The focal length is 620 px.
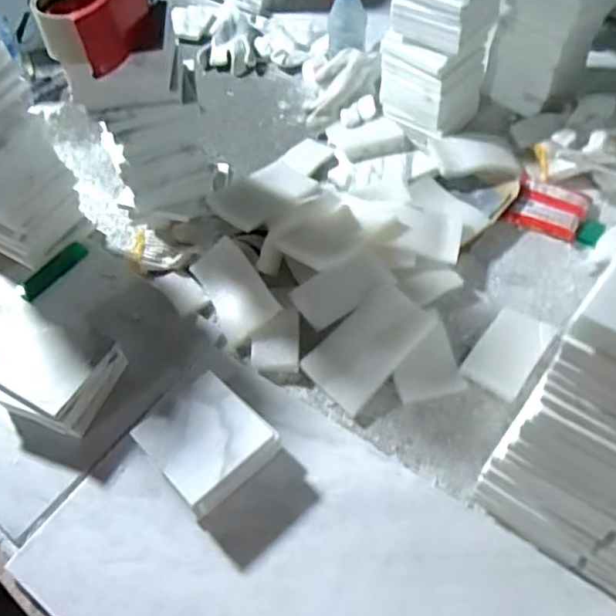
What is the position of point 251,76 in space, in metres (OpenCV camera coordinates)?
(-0.093, -0.370, 1.001)

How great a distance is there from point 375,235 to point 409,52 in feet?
0.86

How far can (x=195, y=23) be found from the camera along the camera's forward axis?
3.451 ft

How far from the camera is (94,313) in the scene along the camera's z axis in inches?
28.74

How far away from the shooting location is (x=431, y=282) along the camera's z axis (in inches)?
28.97

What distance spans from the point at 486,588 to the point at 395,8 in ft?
2.20

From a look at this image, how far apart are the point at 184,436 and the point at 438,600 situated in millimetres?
271

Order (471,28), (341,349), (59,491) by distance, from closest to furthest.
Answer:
(59,491) → (341,349) → (471,28)

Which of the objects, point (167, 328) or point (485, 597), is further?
point (167, 328)

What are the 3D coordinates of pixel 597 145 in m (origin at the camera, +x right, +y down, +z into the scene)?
(0.352, -0.197, 0.781)

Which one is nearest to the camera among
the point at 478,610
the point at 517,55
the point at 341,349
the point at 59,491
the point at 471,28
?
the point at 478,610

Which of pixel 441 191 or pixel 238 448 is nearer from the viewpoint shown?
pixel 238 448

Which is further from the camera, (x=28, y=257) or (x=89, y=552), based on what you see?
(x=28, y=257)

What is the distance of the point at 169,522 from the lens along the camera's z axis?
0.59m

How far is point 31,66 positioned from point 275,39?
39.9 cm

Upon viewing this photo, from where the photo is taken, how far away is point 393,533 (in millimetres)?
570

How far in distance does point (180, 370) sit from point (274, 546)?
0.23 metres

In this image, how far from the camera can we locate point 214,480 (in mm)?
560

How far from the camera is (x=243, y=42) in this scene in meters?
1.00

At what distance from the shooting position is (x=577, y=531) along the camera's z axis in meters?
0.52

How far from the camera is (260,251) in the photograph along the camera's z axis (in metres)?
0.75

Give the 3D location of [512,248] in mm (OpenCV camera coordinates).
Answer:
(251, -73, 782)

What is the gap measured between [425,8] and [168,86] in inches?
13.52
